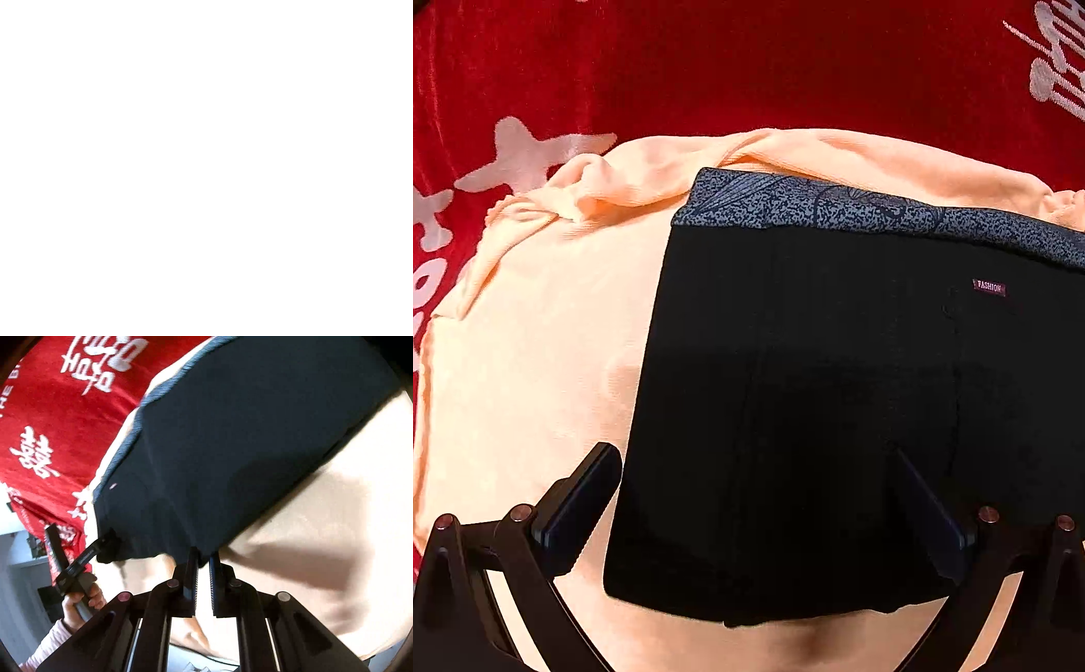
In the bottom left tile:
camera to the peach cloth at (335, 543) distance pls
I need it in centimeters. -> Close to 8.9 cm.
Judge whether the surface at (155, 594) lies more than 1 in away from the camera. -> Yes
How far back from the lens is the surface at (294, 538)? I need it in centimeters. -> 11.2 cm.
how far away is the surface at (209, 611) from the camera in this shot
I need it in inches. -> About 6.9 in.
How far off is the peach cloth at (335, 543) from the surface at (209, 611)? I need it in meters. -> About 0.166 m, straight-line.
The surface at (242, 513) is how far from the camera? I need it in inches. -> It's roughly 5.0 in from the lens.
